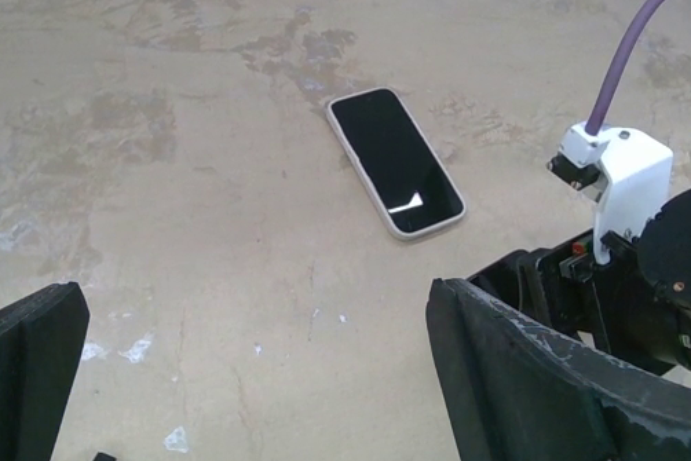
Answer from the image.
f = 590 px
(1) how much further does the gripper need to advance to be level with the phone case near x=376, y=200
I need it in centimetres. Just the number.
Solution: 26.0
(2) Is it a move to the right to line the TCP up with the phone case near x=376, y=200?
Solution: yep
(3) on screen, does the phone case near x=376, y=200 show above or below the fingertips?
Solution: above
